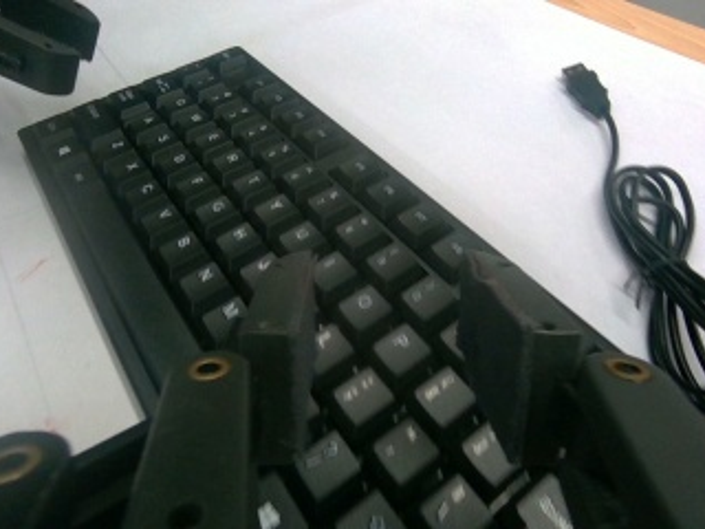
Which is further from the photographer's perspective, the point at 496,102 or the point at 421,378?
the point at 496,102

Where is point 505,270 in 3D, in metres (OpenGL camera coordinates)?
(0.029, -0.001, -0.091)

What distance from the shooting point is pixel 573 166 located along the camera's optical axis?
235mm

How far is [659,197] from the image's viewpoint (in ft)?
0.689

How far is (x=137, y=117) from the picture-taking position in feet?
0.754

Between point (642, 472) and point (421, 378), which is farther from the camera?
point (421, 378)

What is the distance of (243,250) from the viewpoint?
6.82 inches

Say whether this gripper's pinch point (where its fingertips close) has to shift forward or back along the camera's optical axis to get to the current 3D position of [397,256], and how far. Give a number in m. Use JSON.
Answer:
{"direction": "forward", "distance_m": 0.056}

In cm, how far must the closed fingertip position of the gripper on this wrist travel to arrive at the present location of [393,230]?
7.3

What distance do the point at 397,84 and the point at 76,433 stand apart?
9.27 inches

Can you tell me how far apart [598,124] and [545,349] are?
23.0cm

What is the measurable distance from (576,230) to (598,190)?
0.101ft

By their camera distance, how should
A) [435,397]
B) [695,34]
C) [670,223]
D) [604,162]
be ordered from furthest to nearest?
[695,34] → [604,162] → [670,223] → [435,397]

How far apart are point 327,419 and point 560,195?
15.5 centimetres

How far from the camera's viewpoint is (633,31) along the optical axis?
1.066 feet

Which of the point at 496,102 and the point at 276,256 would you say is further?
the point at 496,102

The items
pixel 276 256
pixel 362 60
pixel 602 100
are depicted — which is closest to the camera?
pixel 276 256

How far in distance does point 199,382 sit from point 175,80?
0.229m

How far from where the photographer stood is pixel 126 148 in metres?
0.214

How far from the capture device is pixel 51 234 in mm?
207

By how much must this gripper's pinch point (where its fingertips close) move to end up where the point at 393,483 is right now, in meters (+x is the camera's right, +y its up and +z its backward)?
(0.003, -0.050, -0.011)

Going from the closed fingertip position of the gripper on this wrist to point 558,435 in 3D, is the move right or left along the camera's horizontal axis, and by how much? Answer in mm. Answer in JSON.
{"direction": "right", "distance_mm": 25}

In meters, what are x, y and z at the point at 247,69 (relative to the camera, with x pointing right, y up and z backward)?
(-0.057, 0.107, -0.261)

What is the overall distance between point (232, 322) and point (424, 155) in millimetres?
135

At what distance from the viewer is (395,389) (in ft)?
0.459

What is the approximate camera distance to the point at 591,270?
7.64 inches

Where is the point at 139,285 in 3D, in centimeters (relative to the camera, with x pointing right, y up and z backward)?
(-7.5, -0.7, -16.7)
